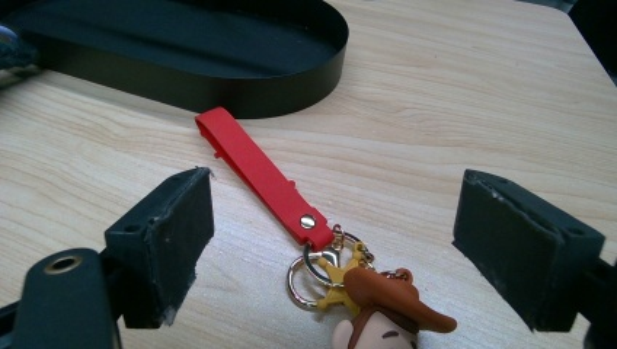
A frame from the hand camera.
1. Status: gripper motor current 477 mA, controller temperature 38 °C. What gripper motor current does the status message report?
The reported gripper motor current is 477 mA.
2. How far away does point (585,122) sit from the point where this was shot?
23.2 cm
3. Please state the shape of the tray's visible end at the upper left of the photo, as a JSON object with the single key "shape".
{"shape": "rounded"}
4. Range to the black oval tray located at (291,90)?
19.8 cm
5. Which of the keychain located at (320,255) and point (406,293) is the camera farther from?
The keychain located at (320,255)
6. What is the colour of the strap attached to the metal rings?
The strap is red.
7. Estimate the distance from the camera to the red strap located at (259,175).
16.2 cm
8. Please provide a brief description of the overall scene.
A keychain with a strap, metal rings and a small figure wearing a brown hat lies on a light wood-grain surface. A shallow tray stands behind it at the upper left. Dark gripper fingers are visible on both sides of the photo.
